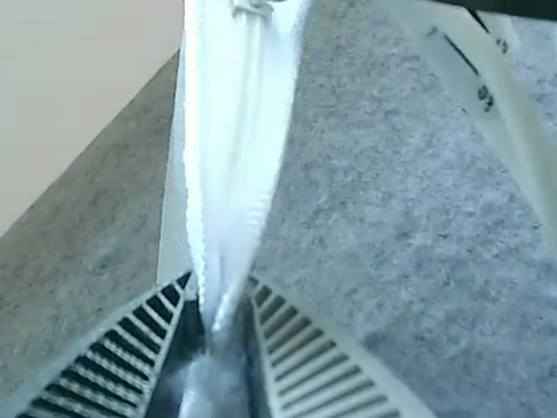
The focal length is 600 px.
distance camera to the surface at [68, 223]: 42 centimeters.
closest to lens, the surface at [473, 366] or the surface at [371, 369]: The surface at [371, 369].
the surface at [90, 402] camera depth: 9 centimeters.
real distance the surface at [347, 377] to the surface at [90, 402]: 4 centimeters.
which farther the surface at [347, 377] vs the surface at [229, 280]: The surface at [229, 280].
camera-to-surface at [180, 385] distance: 11 centimeters.
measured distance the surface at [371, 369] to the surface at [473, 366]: 16 centimeters.
